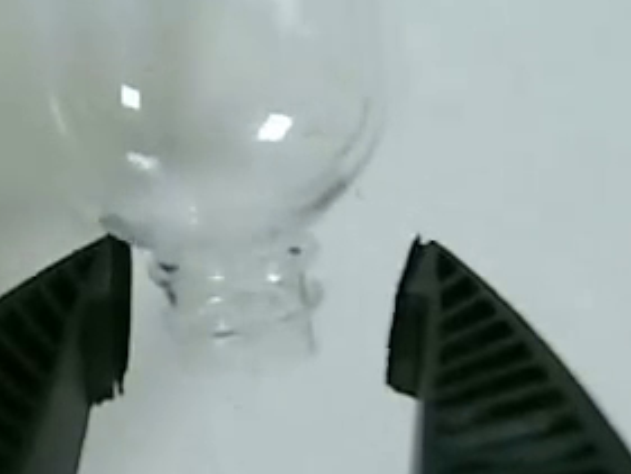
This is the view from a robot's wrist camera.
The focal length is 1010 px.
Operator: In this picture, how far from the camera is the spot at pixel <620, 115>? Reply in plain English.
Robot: About 23.4 centimetres from the camera.
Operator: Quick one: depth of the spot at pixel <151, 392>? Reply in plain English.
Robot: That's 18.0 centimetres.
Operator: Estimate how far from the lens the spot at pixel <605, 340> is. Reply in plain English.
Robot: About 23.5 centimetres from the camera.
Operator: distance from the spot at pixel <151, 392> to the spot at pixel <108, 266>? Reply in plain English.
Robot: About 6.2 centimetres apart.
